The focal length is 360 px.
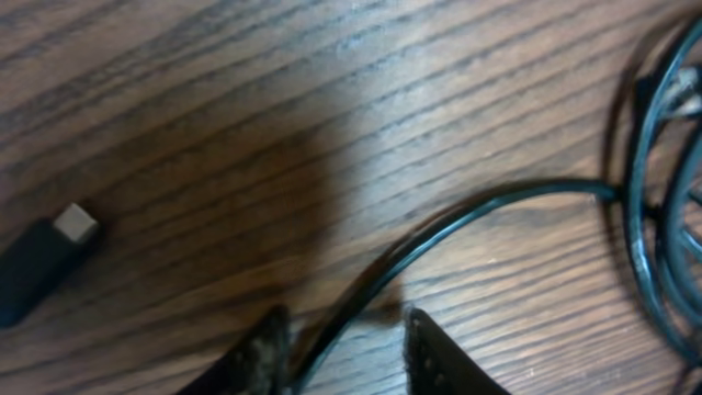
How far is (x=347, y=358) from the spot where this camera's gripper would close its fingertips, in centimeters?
1.4

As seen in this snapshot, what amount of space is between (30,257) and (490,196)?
0.367 ft

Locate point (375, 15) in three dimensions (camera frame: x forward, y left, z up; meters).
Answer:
(0.083, -0.006, 0.043)

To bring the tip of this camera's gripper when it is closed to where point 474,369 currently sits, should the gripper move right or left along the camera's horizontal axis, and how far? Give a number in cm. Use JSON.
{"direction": "right", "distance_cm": 2.2}

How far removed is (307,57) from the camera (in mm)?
83

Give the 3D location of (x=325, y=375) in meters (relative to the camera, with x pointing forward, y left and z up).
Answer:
(0.102, 0.008, -0.051)

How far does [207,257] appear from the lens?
0.090 metres

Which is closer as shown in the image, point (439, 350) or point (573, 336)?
point (439, 350)

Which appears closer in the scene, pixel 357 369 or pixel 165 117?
pixel 165 117

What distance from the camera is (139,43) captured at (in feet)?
0.253

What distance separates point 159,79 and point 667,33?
131 millimetres

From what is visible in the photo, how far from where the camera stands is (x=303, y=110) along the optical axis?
0.281ft

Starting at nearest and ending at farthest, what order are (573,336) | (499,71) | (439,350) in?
(439,350), (499,71), (573,336)

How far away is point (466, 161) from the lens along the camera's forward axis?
0.095 m

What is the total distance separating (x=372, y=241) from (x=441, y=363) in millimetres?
38

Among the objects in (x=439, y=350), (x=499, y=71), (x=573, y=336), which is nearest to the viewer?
(x=439, y=350)

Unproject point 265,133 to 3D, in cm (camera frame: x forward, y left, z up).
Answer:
(8.5, 2.1, 1.6)

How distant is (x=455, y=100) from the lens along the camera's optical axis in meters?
0.091

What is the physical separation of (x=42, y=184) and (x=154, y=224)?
0.082ft

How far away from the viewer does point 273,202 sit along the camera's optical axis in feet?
0.293

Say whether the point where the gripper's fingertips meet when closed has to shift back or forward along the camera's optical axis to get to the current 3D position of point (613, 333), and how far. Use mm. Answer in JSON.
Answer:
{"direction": "forward", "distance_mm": 21}

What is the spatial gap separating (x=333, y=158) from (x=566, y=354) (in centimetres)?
10.0

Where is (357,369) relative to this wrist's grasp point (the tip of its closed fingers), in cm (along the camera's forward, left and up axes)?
(0.8, -0.2, -1.6)

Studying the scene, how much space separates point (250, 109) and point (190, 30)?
21mm

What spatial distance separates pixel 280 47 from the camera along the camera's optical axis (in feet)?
0.268

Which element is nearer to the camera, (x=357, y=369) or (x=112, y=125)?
(x=112, y=125)

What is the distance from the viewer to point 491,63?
90 mm
